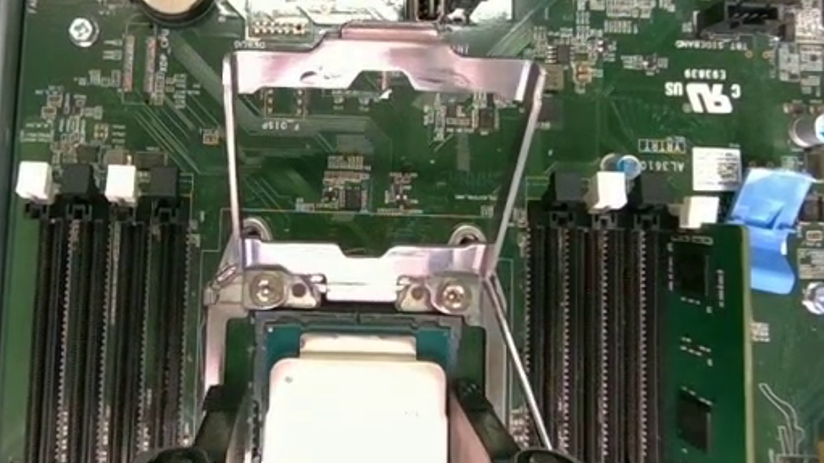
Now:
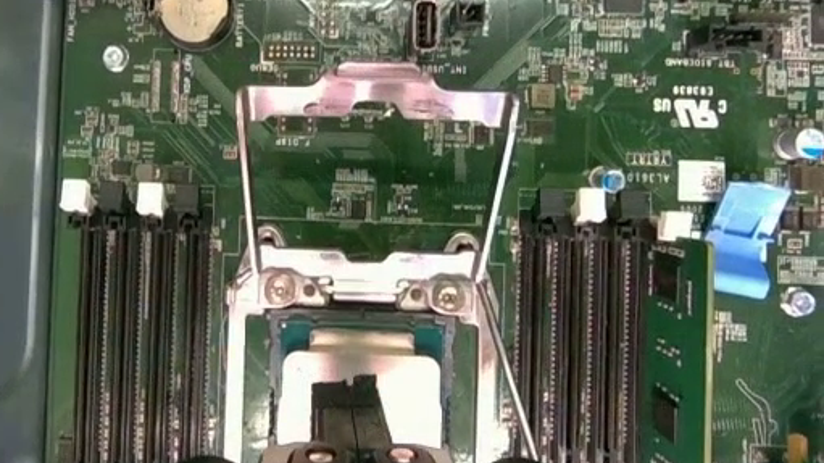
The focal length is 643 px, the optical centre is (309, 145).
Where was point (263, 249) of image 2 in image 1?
[248, 243]
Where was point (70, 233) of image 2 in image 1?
[26, 225]
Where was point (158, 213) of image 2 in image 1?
[130, 200]
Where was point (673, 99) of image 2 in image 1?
[685, 82]
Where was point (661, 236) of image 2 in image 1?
[685, 224]
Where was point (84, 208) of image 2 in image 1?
[44, 195]
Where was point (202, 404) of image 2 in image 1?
[176, 422]
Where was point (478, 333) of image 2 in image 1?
[485, 335]
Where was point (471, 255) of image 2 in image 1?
[480, 248]
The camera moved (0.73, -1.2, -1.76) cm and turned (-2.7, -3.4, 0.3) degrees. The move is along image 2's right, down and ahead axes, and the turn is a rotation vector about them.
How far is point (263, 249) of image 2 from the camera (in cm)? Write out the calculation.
Same point in image 1: (248, 243)
Lens distortion: small
With the camera's turn undone = (248, 243) rotated by (2.7, 3.4, -0.3) degrees = (287, 212)
Shift in y = 212 − 249 = -37 px
Pixels from centre = 212 − 145 = 67 px
Depth = (focal length × move down − pixels from centre × move ahead) / shift = (643 × (-1.2) − 67 × (-1.76)) / (-37) = (-771.6 − (-117.92)) / (-37) = -653.68 / (-37) = 17.7 cm
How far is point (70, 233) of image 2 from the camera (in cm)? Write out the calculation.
Same point in image 1: (26, 225)
Lens distortion: small
With the camera's turn undone = (26, 225) rotated by (2.7, 3.4, -0.3) degrees = (72, 194)
Shift in y = 194 − 233 = -39 px
Pixels from centre = 194 − 145 = 49 px
Depth = (focal length × move down − pixels from centre × move ahead) / shift = (643 × (-1.2) − 49 × (-1.76)) / (-39) = (-771.6 − (-86.24)) / (-39) = -685.36 / (-39) = 17.6 cm
